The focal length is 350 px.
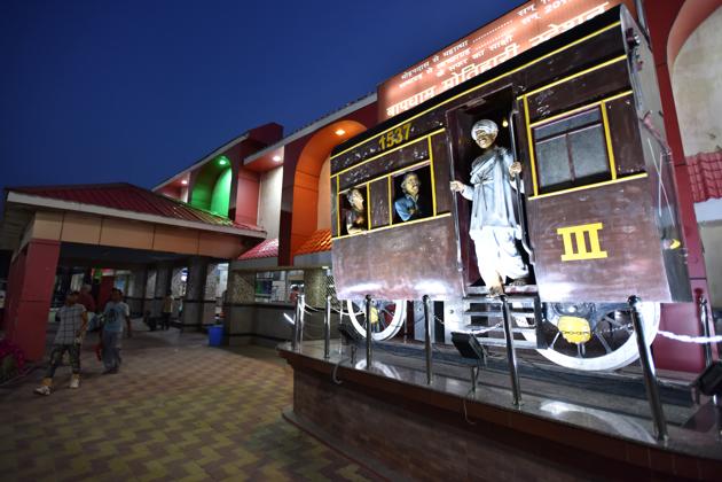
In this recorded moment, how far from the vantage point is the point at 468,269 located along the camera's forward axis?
392 cm

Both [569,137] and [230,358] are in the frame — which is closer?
[569,137]

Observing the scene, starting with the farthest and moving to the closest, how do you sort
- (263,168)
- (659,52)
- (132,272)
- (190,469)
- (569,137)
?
(132,272) → (263,168) → (659,52) → (190,469) → (569,137)

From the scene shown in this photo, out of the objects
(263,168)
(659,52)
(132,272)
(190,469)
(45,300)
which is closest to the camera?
(190,469)

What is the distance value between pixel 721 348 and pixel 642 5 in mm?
4411

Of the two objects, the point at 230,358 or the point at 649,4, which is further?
the point at 230,358

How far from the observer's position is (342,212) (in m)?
5.49

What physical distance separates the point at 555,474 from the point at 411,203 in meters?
3.03

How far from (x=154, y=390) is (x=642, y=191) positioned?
8028mm

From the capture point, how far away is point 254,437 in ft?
14.9

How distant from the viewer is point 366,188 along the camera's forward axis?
16.7 ft

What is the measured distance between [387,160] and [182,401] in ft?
17.8

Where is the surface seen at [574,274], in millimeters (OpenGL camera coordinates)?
(1782, -282, -2900)

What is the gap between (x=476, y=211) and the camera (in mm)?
3768

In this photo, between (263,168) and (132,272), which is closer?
(263,168)

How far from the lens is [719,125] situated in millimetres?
5359

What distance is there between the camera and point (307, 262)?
31.1 ft

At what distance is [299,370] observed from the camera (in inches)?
200

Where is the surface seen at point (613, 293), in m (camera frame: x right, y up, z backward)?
(1.98, -0.41, -2.72)

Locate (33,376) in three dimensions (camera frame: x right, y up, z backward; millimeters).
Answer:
(-7010, -2910, -7453)

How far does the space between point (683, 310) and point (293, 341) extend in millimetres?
5001

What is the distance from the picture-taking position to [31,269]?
8547 millimetres

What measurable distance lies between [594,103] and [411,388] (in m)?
2.91
